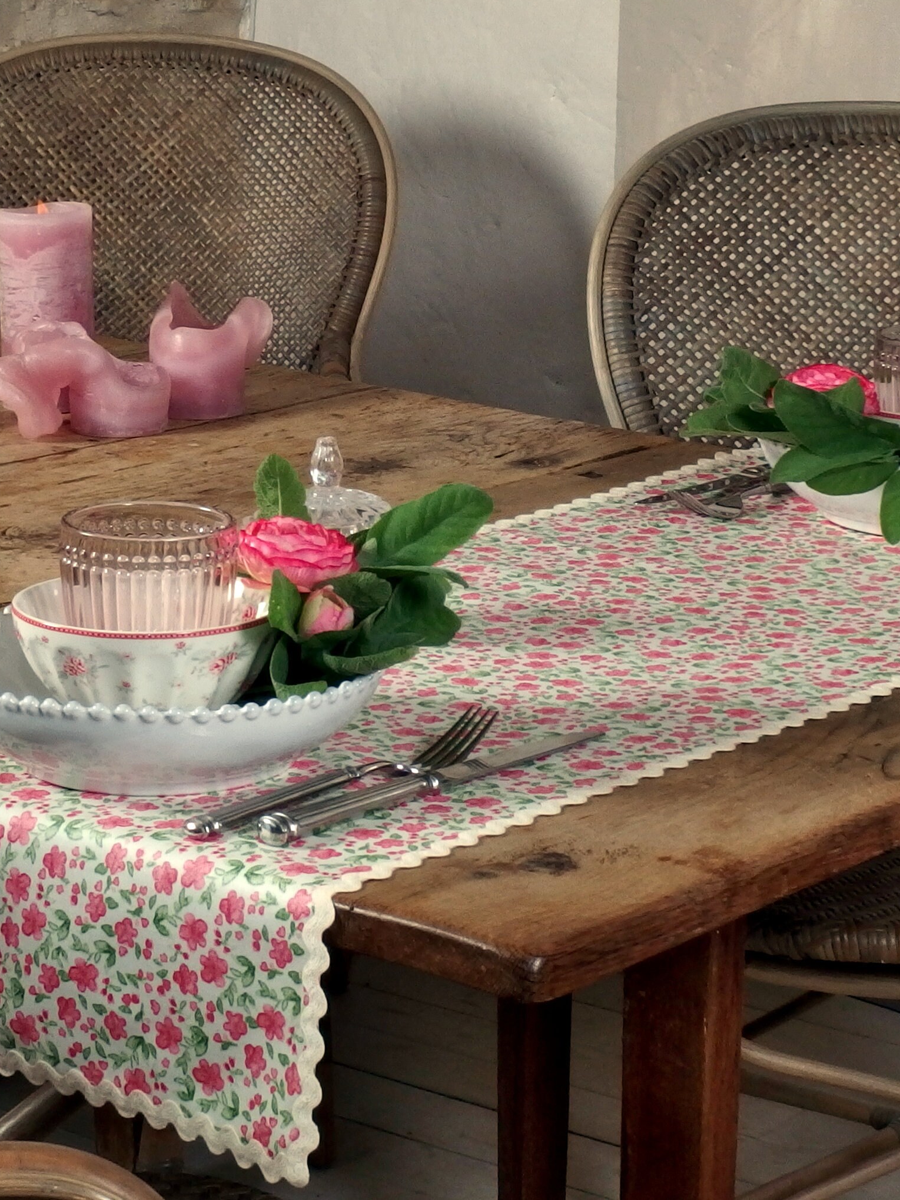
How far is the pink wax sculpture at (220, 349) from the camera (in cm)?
417.6
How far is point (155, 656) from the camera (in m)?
3.332
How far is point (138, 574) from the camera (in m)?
3.350
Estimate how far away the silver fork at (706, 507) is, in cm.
391.8
